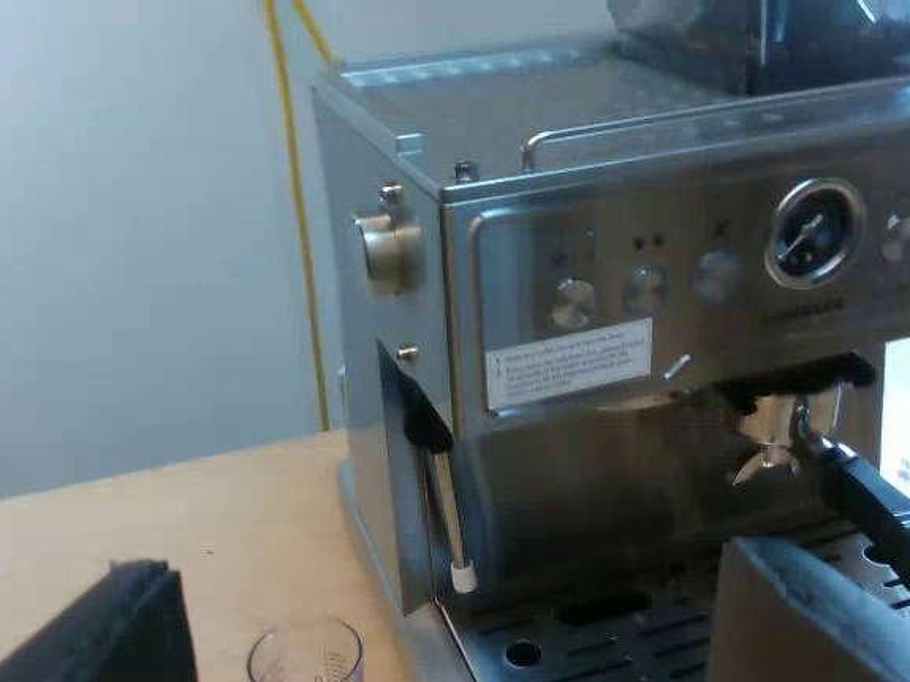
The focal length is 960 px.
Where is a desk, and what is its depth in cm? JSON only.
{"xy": [102, 521], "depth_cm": 73.0}
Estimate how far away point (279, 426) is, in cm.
125.5
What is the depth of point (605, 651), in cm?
50.0
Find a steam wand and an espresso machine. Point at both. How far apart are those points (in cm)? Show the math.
Steam wand: at (445, 508), depth ≈ 49.3 cm
Espresso machine: at (622, 363), depth ≈ 37.4 cm
Difference across the image ≈ 9.7 cm
Depth difference = 49.3 − 37.4 = 11.9 cm
Straight-line distance = √(difference across the image² + depth difference²) = √(9.7² + 11.9²) = 15.4 cm
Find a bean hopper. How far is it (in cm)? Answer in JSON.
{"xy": [700, 40], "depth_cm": 44.6}
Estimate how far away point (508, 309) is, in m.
0.349
